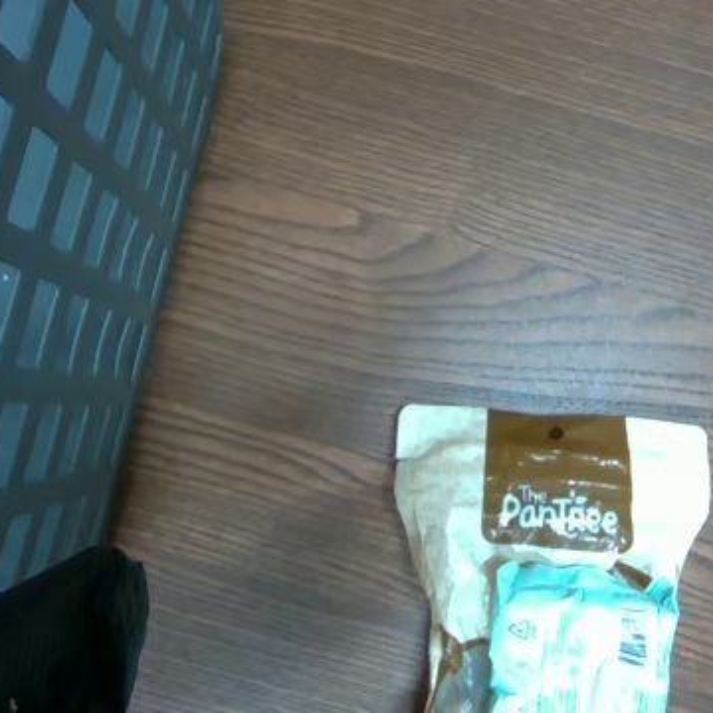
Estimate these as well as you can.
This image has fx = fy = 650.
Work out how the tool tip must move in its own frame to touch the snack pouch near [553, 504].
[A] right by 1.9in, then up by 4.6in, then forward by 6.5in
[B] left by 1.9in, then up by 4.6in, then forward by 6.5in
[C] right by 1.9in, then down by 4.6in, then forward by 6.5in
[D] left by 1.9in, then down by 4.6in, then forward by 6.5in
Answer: C
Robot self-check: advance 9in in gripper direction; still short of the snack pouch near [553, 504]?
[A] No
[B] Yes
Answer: A
